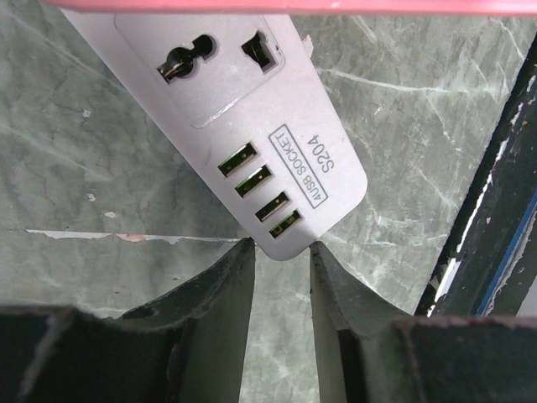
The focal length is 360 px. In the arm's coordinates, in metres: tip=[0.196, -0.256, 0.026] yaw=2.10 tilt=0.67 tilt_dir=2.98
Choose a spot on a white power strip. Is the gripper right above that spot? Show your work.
White power strip: pixel (217, 73)
Spot straight below the gripper: (282, 246)
Error right in the image: about -0.026 m
Error up in the image: about 0.068 m
Image right, in the arm's axes = (cos(yaw), sin(yaw)) = (cos(2.10), sin(2.10)) = (-0.505, 0.863)
Image up, in the arm's axes = (-sin(yaw), cos(yaw)) = (-0.863, -0.505)
Move = error right * image right + error up * image up = -0.026 * (-0.505, 0.863) + 0.068 * (-0.863, -0.505) = (-0.046, -0.057) m
Goal = tip + move = (0.196, -0.256) + (-0.046, -0.057) = (0.150, -0.313) m
Distance to move = sqrt((-0.046)^2 + (-0.057)^2) = 0.073 m
Lined up (within 0.02 m)? 0.073 >= 0.02, so no
